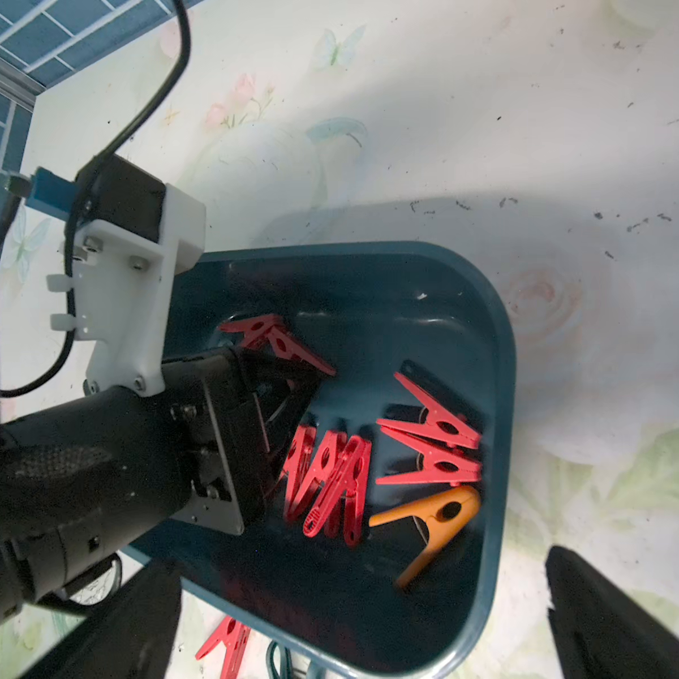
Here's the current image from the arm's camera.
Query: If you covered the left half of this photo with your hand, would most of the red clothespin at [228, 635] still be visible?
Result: No.
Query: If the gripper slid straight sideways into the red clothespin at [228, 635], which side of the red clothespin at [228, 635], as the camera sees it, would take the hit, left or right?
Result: Right.
